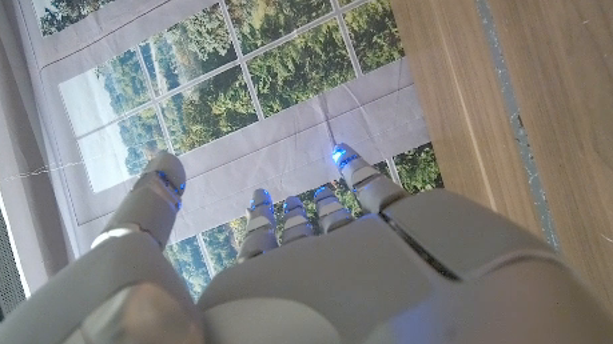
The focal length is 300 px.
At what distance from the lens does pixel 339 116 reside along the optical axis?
55.8cm

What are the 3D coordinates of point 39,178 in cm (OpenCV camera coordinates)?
(-57.3, 1.1, 60.1)

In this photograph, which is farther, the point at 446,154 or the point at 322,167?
the point at 322,167

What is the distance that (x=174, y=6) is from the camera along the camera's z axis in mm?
574

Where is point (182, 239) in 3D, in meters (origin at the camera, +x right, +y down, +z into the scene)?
(-0.253, 0.125, 0.592)

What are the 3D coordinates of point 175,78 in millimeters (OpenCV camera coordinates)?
(-265, -175, 580)

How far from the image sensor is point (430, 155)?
1.816 ft

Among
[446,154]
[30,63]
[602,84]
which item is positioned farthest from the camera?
[30,63]

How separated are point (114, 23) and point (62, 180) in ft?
1.077

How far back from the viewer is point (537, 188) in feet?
0.956

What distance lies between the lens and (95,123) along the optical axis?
0.599 m

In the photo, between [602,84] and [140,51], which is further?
[140,51]

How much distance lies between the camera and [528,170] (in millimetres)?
296

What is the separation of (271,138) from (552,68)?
0.421 meters

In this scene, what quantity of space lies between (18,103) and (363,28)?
738mm

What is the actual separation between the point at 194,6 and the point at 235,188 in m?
0.342

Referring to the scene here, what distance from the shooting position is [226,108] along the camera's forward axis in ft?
1.883

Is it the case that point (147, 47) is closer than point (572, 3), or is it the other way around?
point (572, 3)

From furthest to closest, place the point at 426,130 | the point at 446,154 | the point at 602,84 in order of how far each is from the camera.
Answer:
the point at 426,130 > the point at 446,154 > the point at 602,84

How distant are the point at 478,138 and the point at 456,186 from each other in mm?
144

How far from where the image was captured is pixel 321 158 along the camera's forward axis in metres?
0.564

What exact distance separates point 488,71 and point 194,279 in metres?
0.576

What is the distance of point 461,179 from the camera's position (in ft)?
1.534
